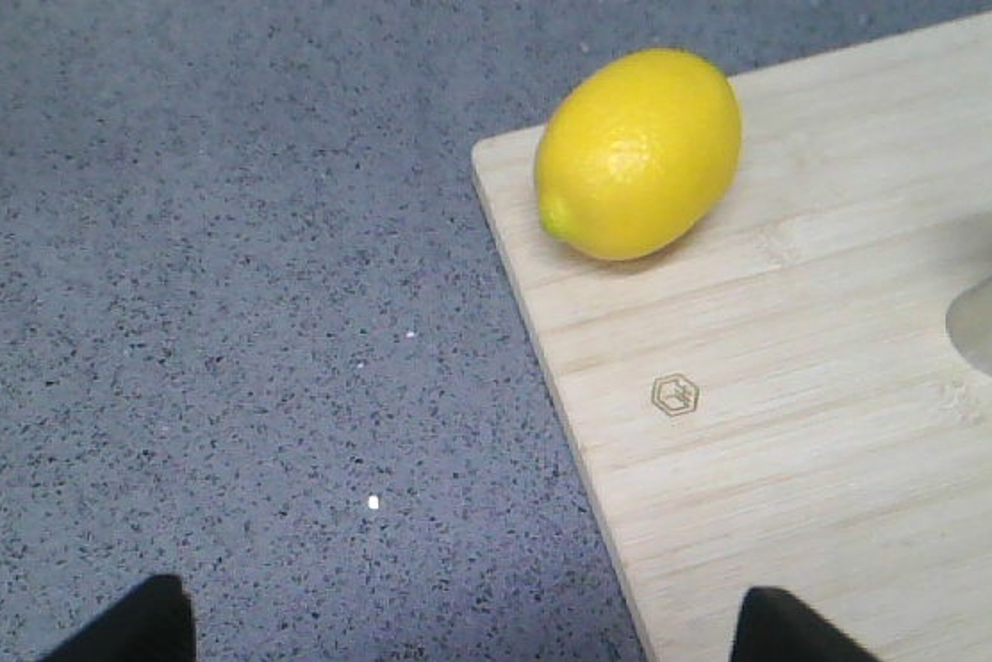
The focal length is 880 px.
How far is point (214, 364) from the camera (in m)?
0.35
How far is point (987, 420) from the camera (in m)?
0.31
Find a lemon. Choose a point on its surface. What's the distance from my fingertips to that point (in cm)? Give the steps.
Where the fingertips would meet: pixel (465, 642), depth: about 11.6 cm
Lemon: pixel (639, 150), depth: about 29.6 cm
Forward = object depth - fingertip depth = 29.6 - 11.6 = 18.0 cm
Right of the fingertips: about 5.8 cm
Down from the fingertips: about -11.4 cm
Distance = sqrt(forward^2 + right^2 + down^2) = sqrt(18.0^2 + 5.8^2 + (-11.4)^2) = 22.1 cm
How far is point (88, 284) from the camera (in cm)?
37.5
